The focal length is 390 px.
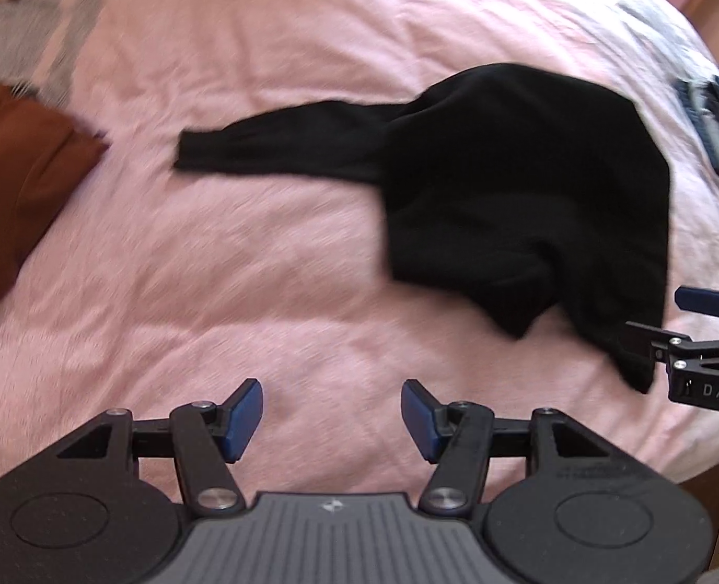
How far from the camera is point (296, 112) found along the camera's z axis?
37.0 centimetres

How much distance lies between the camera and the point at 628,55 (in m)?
0.57

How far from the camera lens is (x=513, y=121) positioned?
367 millimetres

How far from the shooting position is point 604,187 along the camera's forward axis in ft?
1.26

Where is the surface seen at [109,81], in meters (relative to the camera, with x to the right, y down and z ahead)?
(-0.299, -0.261, 0.354)

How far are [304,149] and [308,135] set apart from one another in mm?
19

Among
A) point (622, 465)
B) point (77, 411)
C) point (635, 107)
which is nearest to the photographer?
point (622, 465)

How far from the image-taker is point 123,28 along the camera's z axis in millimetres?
369

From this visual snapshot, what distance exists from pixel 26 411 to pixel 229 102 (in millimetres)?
381

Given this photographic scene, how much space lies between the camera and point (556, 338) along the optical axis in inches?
14.09

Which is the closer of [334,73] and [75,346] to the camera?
[75,346]

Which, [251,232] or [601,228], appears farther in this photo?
[601,228]

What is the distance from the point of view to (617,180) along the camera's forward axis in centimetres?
38.0

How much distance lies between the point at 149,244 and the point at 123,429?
27.7 cm

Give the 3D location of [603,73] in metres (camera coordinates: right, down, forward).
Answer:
(0.449, -0.392, 0.525)

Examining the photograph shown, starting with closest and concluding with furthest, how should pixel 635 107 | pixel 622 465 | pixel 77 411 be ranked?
1. pixel 622 465
2. pixel 77 411
3. pixel 635 107

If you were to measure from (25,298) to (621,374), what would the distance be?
629mm

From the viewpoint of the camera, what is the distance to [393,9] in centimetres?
46.7

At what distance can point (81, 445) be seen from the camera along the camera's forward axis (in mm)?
71

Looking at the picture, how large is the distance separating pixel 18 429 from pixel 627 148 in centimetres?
72.3

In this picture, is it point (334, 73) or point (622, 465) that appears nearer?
point (622, 465)

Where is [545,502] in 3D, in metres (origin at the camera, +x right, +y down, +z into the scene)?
(0.034, 0.037, 0.057)

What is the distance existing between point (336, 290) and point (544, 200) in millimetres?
247
